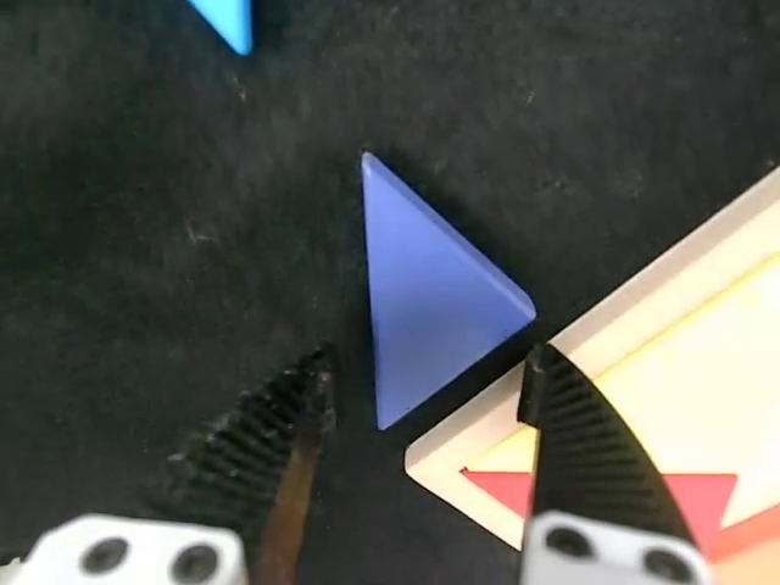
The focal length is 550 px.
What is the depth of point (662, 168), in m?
0.107
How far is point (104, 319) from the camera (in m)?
0.125
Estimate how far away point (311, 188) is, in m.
0.109
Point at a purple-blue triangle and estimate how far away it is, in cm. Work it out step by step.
Position in the image: (427, 294)
Edge pixels: (368, 291), (514, 282)
Apparent size = √((514 - 368)² + (291 - 282)²) = 146 px
Physical size ≈ 3.1 cm
Depth = focal length · physical size / apparent size = 550 · 3.1 / 146 = 11.7 cm
